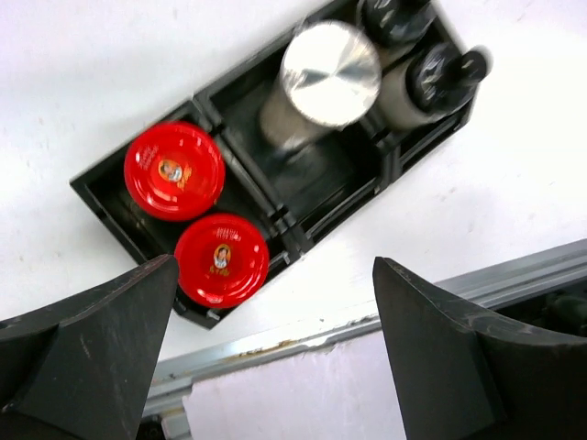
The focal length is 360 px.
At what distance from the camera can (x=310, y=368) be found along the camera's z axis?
1.356ft

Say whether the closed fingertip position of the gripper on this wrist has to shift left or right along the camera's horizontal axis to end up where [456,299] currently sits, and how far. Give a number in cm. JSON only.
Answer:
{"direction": "right", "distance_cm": 5.1}

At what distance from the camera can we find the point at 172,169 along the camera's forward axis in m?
0.243

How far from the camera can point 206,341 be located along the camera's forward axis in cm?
39.0

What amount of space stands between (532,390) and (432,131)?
1.210 ft

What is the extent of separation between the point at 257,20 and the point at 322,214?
8.63 inches

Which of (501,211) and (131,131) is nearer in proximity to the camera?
(131,131)

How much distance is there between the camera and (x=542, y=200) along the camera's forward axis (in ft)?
1.531

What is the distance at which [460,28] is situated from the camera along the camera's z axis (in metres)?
0.431

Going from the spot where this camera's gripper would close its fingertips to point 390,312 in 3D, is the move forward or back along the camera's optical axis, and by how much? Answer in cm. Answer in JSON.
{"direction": "back", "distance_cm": 2.4}

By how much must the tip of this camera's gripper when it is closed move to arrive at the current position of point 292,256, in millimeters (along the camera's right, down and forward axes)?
(11, 16, 210)

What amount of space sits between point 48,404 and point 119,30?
1.257 ft

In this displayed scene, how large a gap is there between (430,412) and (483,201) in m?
0.424

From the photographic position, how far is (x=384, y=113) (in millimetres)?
363

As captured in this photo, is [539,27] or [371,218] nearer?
[371,218]

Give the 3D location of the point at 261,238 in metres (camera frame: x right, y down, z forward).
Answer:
(-0.018, 0.011, 0.257)

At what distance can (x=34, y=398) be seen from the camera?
0.068 metres

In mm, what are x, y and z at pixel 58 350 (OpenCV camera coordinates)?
(-48, 27, 75)

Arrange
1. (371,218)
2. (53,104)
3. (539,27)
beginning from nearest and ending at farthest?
(53,104) → (371,218) → (539,27)

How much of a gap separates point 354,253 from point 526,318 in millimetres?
256

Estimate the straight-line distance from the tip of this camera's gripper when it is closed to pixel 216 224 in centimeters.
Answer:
11.1

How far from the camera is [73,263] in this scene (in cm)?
35.9

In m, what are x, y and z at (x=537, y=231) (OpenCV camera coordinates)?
(0.329, 0.010, 0.468)

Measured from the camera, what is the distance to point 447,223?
44.0cm

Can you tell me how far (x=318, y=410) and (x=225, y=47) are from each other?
41.8cm

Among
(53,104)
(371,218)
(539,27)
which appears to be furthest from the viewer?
(539,27)

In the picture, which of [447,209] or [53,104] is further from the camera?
[447,209]
